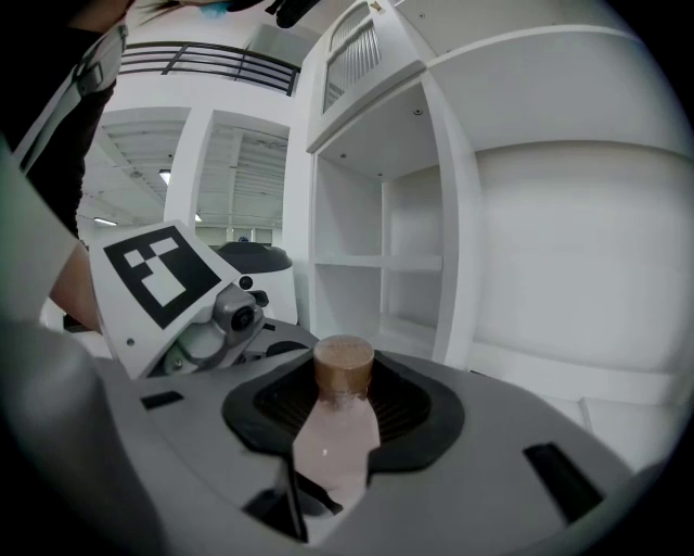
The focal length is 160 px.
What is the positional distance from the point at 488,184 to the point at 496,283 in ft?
0.726

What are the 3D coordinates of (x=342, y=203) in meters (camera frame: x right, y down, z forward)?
(-0.011, -0.172, 0.370)

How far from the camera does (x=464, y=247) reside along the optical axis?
0.149 meters

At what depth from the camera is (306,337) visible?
0.463ft

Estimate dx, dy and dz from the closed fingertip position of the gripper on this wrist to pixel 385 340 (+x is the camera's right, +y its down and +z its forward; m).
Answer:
(0.122, 0.140, 0.357)

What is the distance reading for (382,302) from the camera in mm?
535

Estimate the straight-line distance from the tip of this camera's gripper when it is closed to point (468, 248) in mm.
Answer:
183

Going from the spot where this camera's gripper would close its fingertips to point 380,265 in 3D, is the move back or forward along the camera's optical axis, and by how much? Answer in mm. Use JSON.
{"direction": "forward", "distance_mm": 102}

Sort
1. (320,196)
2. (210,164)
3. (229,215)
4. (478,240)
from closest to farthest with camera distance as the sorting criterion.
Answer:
(478,240) → (320,196) → (210,164) → (229,215)

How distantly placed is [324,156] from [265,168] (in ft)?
9.296

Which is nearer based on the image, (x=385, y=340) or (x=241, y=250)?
(x=385, y=340)

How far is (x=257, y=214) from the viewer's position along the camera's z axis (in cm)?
415.9

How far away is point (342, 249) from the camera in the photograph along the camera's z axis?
38.3 centimetres

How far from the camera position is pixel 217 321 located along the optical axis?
79 millimetres

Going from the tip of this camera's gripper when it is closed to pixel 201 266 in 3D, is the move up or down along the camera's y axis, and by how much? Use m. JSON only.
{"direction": "up", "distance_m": 0.059}

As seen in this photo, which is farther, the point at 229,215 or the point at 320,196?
the point at 229,215

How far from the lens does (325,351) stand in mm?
84

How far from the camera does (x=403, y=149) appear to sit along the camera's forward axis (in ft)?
0.928

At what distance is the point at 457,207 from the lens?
13.0 cm

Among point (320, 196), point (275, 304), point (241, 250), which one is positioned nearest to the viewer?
point (320, 196)

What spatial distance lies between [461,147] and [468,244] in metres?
0.132

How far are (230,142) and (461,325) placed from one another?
2586 mm

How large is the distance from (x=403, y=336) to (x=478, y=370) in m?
0.219

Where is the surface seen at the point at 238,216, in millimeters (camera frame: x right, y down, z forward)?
(-3064, -1672, 3959)

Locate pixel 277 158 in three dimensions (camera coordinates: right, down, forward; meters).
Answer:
(-1.060, -1.791, 2.055)

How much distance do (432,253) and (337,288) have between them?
0.256m

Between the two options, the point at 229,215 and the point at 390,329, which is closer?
the point at 390,329
